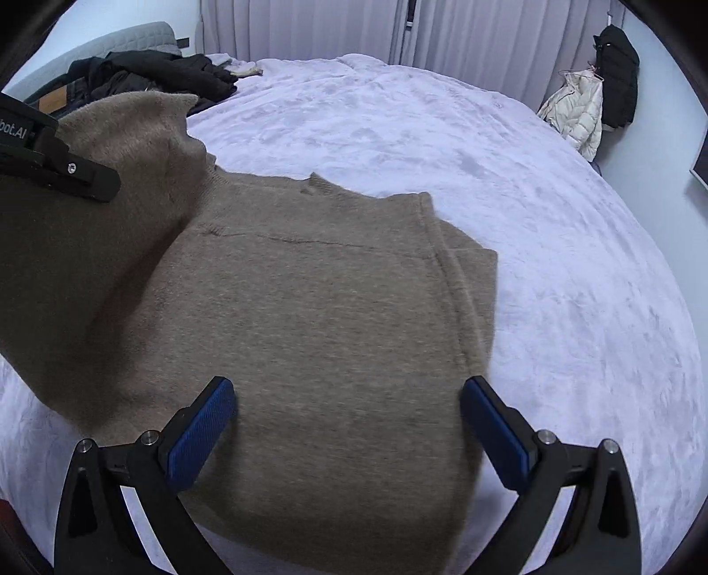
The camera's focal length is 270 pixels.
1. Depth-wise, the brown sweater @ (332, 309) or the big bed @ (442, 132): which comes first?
the brown sweater
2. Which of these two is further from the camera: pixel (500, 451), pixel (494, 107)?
pixel (494, 107)
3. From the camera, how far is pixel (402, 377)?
5 inches
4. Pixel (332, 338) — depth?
6 inches
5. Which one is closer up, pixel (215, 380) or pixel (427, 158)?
pixel (215, 380)
